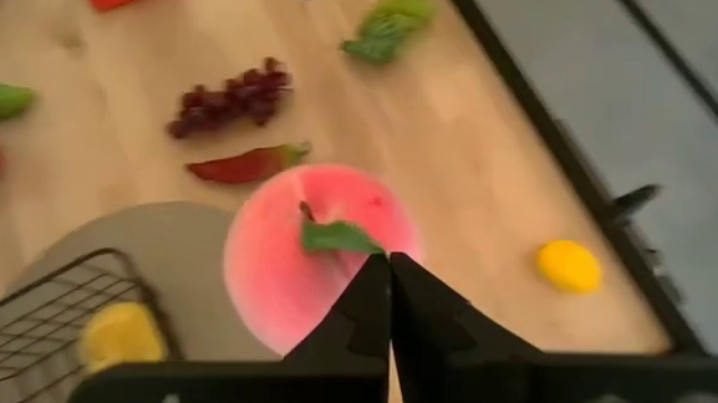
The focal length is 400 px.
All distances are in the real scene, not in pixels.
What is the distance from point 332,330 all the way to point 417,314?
1.6 centimetres

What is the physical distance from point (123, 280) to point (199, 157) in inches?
6.49

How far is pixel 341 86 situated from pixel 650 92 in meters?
1.524

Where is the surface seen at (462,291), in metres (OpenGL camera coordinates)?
(0.116, -0.102, -0.458)

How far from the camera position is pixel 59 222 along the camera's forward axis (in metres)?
0.447

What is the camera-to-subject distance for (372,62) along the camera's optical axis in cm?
53.4

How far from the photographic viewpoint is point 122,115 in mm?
489

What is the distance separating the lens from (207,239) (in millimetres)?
452

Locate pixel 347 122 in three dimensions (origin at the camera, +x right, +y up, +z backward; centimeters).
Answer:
(-1.5, 10.0, -50.8)

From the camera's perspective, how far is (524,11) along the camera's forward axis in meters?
1.588

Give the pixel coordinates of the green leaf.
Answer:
[342,238]

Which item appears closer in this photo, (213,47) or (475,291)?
(475,291)

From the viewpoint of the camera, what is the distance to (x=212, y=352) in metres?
0.417

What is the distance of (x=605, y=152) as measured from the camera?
4.760 feet

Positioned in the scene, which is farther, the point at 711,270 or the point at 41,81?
the point at 711,270

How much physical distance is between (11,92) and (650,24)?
202.3 cm

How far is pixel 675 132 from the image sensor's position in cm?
149.3

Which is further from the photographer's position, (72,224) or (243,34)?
(243,34)
